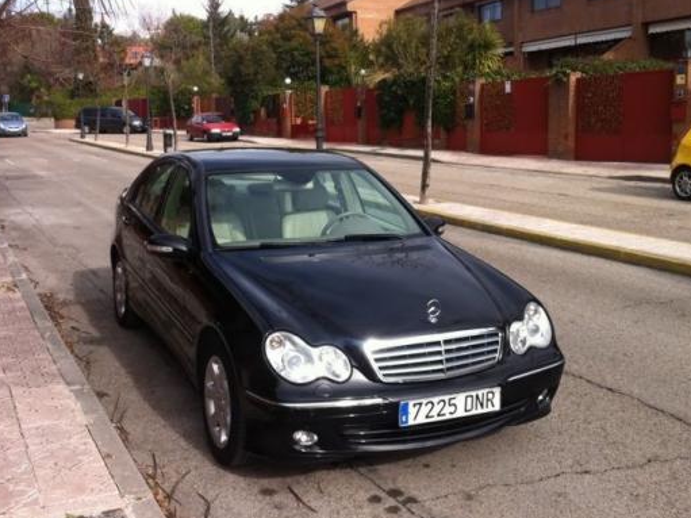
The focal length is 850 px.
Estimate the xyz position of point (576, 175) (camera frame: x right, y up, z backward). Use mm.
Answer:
(5827, 2117, -21555)

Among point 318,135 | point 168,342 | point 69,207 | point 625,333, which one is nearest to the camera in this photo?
point 168,342

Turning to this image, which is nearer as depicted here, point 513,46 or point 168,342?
point 168,342

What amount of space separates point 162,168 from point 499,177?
15.8 meters

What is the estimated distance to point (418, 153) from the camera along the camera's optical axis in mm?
30353

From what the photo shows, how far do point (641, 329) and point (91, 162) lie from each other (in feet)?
80.4

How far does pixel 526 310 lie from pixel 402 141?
30005 millimetres

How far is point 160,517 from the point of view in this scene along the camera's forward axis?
3.46 meters

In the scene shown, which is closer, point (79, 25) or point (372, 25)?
point (79, 25)

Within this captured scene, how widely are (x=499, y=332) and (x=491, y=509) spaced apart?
795 mm

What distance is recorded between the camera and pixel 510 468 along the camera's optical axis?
4.08 m

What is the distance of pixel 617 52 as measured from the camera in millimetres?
35104

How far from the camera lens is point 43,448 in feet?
13.4

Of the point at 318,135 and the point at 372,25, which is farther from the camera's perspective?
the point at 372,25

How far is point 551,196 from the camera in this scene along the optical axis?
1648 cm

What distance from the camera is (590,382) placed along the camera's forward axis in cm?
531

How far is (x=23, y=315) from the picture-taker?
677cm

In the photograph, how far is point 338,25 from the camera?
5764 centimetres

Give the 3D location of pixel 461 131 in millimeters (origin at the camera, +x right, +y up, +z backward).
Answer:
(4127, 4515, -30202)

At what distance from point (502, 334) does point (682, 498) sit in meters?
1.03

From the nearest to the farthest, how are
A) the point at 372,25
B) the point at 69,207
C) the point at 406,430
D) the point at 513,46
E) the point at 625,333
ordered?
1. the point at 406,430
2. the point at 625,333
3. the point at 69,207
4. the point at 513,46
5. the point at 372,25

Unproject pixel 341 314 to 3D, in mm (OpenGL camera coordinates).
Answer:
(-19, -251, -3868)

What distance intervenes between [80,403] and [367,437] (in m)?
1.86
